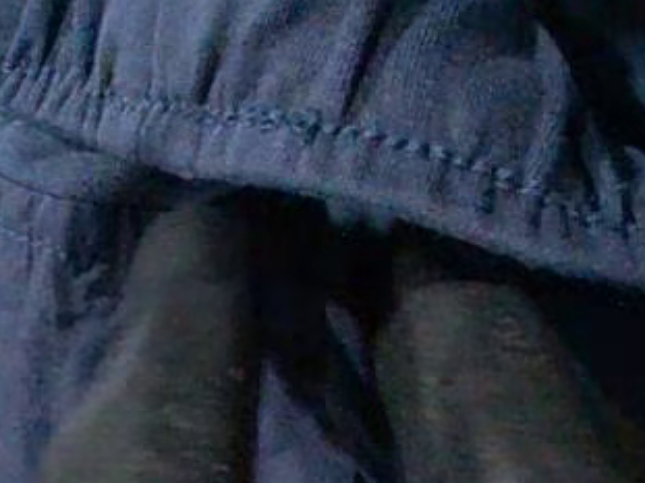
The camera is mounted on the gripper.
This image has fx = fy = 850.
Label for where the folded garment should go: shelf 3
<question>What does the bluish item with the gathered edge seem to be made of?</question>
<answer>Soft woven or knitted fabric</answer>
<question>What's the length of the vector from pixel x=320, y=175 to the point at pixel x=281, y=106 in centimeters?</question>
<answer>0.8 centimeters</answer>
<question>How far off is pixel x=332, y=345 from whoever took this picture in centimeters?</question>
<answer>9.2 centimeters</answer>
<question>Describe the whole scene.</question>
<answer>Bluish, gathered cloth with a line of stitching along its edge hangs across the upper part of the view. Below it are a dark gap and more bluish cloth, with two blurry greyish-brown shapes, probably the gripper's fingers, coming up from the bottom. The lighting is dim and the image is grainy.</answer>
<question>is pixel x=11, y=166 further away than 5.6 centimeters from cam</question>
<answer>yes</answer>
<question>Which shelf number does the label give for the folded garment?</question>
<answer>The label says the folded garment should go on shelf 3.</answer>
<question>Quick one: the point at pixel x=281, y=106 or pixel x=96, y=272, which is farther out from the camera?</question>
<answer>pixel x=96, y=272</answer>
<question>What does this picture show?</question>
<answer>It shows a dim close-up of gathered bluish fabric with a stitched edge, with two blurry greyish-brown shapes reaching in beneath it.</answer>
